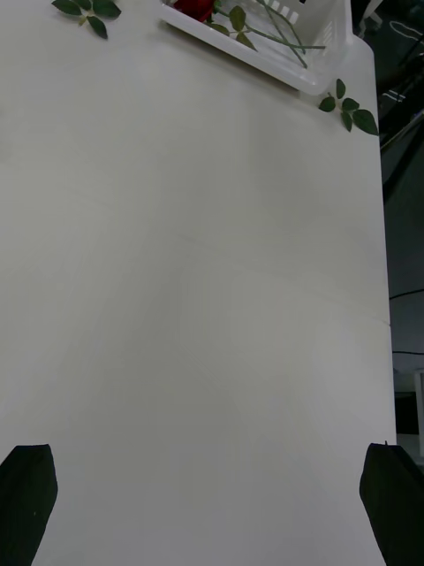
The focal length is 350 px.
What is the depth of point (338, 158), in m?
0.645
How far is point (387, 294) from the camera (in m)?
0.517
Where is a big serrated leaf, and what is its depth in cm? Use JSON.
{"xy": [66, 6], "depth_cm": 55.1}
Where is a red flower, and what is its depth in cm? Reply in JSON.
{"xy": [200, 11], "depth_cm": 65.7}
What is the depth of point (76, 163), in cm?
43.7
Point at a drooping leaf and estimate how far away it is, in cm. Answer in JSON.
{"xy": [364, 120], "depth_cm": 73.0}
